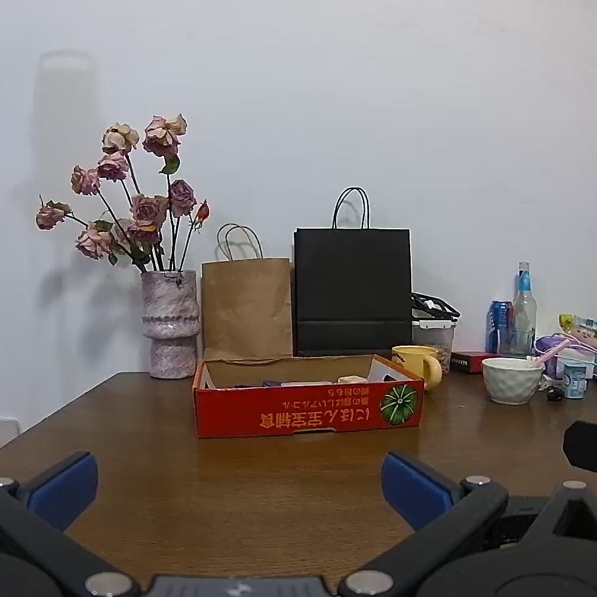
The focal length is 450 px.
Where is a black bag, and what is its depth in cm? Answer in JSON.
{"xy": [352, 293], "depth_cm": 92.7}
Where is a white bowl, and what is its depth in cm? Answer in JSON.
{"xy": [512, 379], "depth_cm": 65.7}
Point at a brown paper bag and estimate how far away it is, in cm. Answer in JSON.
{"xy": [246, 311], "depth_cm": 99.7}
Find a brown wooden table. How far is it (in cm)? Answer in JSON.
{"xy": [243, 502], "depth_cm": 42.1}
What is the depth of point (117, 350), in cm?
110.9
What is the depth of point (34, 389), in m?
1.146
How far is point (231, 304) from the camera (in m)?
1.009
